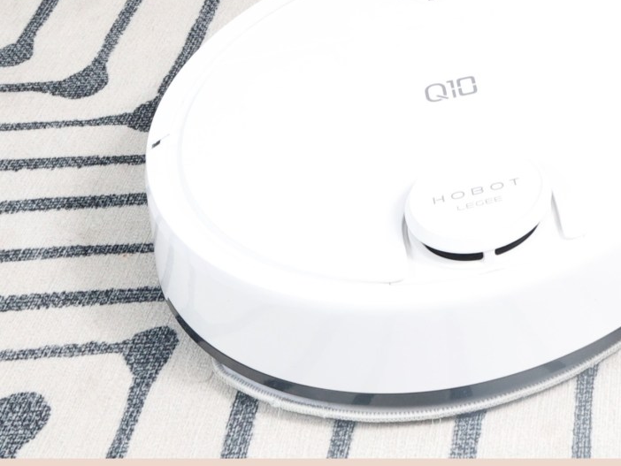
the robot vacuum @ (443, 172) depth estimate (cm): 93.7
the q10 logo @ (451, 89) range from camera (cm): 99.6
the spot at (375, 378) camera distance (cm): 91.2
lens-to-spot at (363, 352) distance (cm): 90.4
